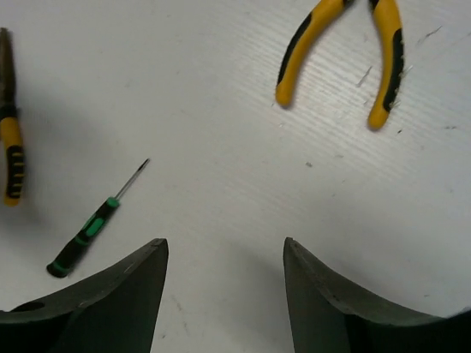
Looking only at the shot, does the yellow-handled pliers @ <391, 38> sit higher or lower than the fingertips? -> In the shot, the yellow-handled pliers @ <391, 38> appears higher than the fingertips.
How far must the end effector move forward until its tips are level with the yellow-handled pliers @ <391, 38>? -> About 13.0 cm along the axis.
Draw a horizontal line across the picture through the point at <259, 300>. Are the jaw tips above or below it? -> The jaw tips appear above the point at <259, 300> in the picture.
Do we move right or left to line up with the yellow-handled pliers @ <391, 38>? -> Easy: right.
